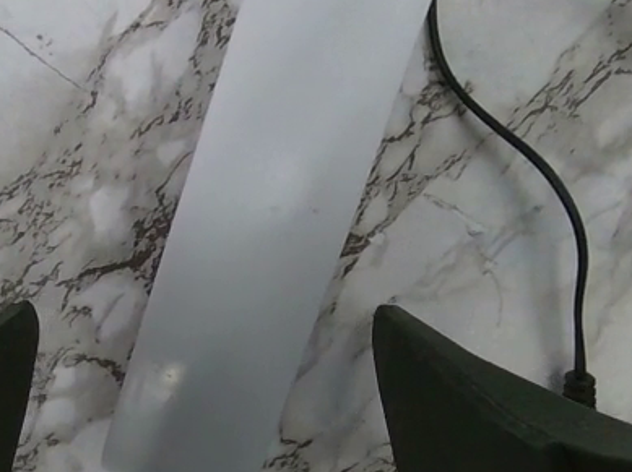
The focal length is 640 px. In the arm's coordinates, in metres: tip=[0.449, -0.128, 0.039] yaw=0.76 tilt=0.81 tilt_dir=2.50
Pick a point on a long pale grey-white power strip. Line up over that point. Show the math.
Long pale grey-white power strip: pixel (301, 151)
Spot straight below the gripper: (204, 320)
Error right in the image ≈ 0.025 m
Error up in the image ≈ 0.037 m
Image right, in the arm's axes = (cos(yaw), sin(yaw)) = (cos(0.76), sin(0.76)) = (0.725, 0.689)
Image up, in the arm's axes = (-sin(yaw), cos(yaw)) = (-0.689, 0.725)
Move = error right × image right + error up × image up = 0.025 × (0.725, 0.689) + 0.037 × (-0.689, 0.725) = (-0.007, 0.044) m
Goal = tip + move = (0.449, -0.128) + (-0.007, 0.044) = (0.442, -0.084) m
Length of the move = √((-0.007)² + 0.044²) = 0.045 m
Lined up already (within 0.02 m)? 0.045 ≥ 0.02, so no
